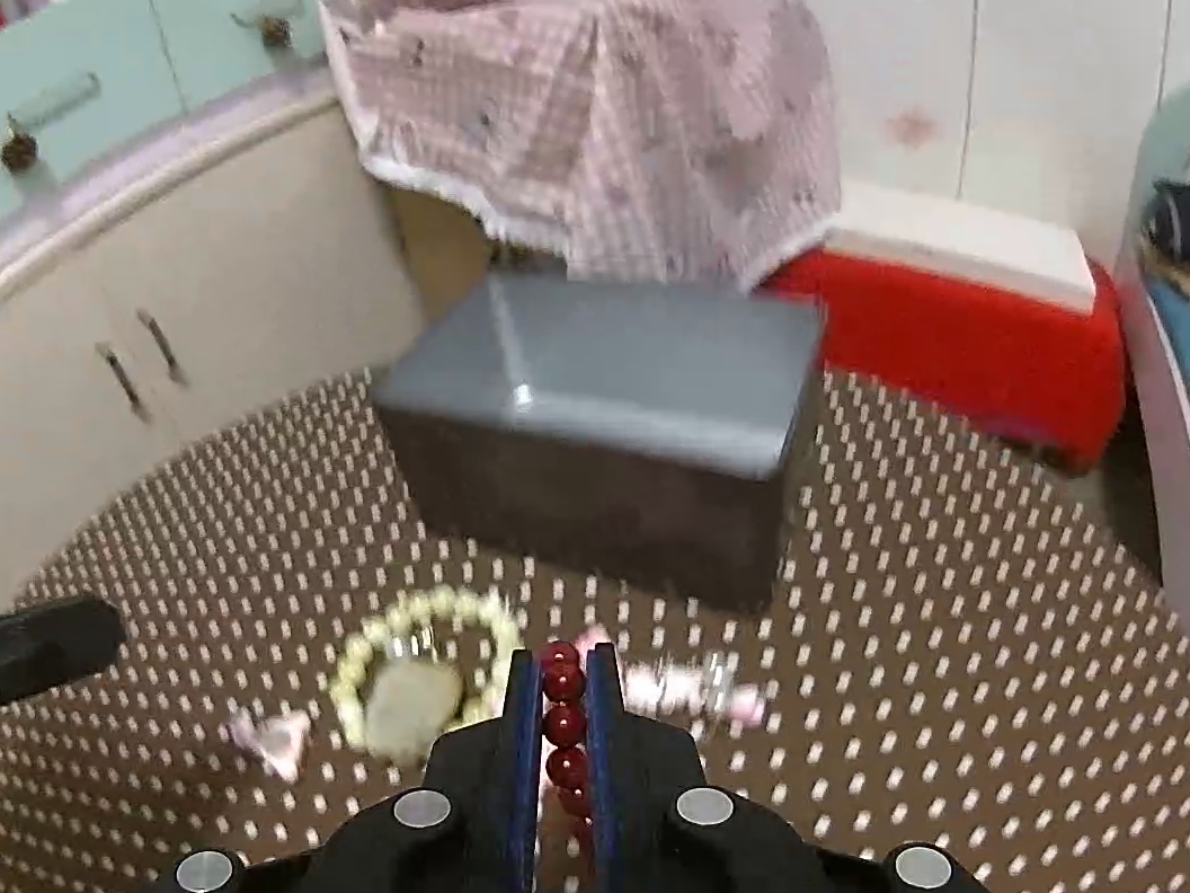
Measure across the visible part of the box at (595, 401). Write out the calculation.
Actual span ≈ 11.0 cm
Edge pixels: (557, 560), (624, 284)
Apparent span = √((624 - 557)² + (560 - 284)²) = 284 px
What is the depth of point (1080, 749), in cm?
16.8
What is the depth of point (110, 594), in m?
0.286
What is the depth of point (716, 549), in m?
0.211
